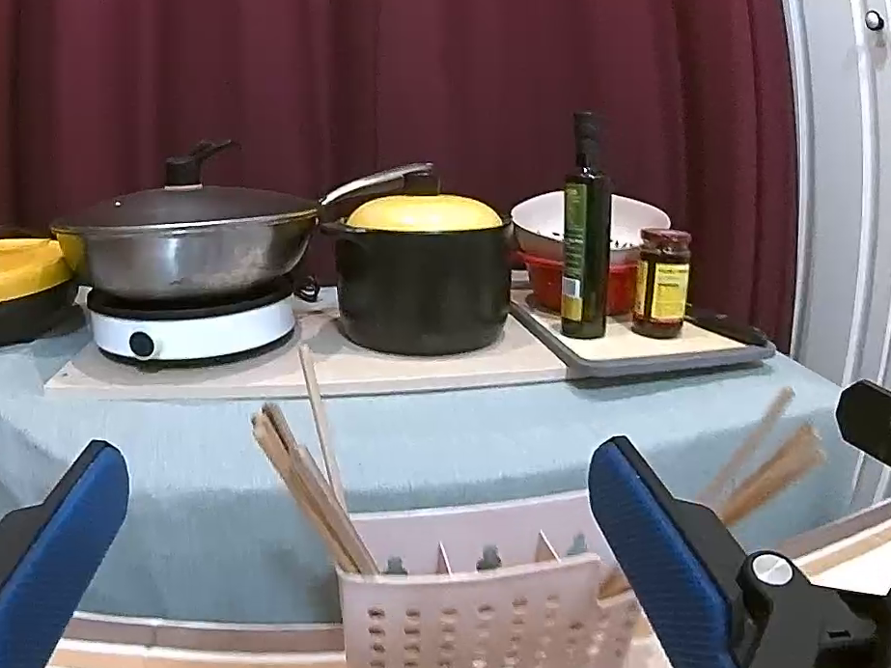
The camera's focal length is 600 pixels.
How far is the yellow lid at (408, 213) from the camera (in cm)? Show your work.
Physical size ≈ 17.0 cm
Opposite edges: (352, 213), (497, 213)
Size in the image = 497 - 352 = 145 px
Distance from the camera = focal length · physical size / size in the image = 600 · 17.0 / 145 = 70.3 cm
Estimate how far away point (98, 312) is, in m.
0.624
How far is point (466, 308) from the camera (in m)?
0.671
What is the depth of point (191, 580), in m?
0.510
